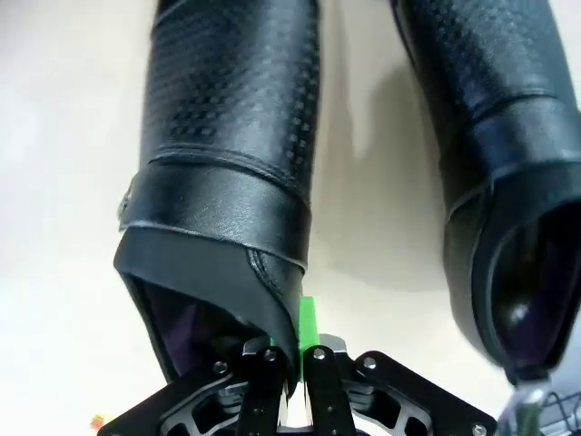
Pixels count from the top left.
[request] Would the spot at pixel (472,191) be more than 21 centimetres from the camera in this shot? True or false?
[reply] false
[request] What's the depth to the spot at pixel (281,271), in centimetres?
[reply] 10.5 centimetres
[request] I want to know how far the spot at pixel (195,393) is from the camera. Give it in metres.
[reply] 0.086 metres
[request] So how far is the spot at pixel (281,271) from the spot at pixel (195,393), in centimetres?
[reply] 4.7 centimetres
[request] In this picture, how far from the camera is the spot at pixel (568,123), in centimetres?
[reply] 7.7 centimetres
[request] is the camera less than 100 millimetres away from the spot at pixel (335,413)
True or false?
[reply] true
